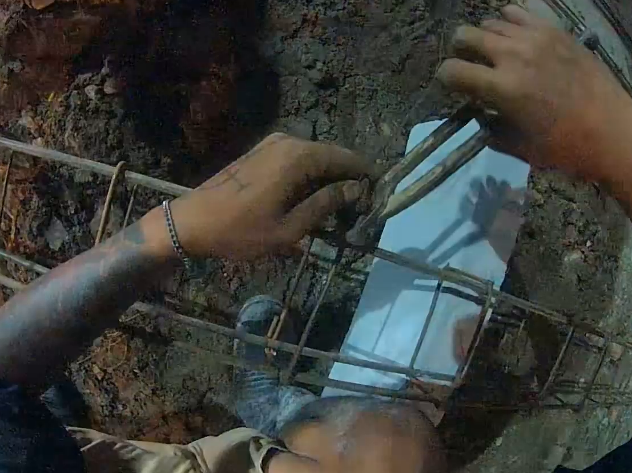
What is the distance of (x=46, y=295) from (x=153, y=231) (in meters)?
0.084

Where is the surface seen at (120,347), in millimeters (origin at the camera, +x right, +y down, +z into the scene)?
(-328, 194, 513)

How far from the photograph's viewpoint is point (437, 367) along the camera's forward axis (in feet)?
1.390

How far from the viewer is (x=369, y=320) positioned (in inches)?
21.89

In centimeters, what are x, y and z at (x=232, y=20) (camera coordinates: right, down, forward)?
(-12.0, -35.8, 48.7)

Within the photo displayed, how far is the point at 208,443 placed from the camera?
1.354ft

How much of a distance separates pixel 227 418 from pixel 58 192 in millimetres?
509

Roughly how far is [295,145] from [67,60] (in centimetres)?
53.3

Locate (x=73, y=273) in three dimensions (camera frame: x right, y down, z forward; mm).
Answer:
(-148, 23, 179)

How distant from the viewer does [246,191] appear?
19.6 centimetres

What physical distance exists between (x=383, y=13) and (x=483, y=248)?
1.474 ft

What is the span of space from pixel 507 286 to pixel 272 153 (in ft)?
2.227

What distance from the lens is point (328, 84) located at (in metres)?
0.528

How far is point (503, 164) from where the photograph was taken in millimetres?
419

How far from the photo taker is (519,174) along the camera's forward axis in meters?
0.426

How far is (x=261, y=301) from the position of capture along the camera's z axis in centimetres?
49.8

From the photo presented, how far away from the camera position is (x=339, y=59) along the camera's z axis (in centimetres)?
52.7

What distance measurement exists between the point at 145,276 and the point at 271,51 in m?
0.421
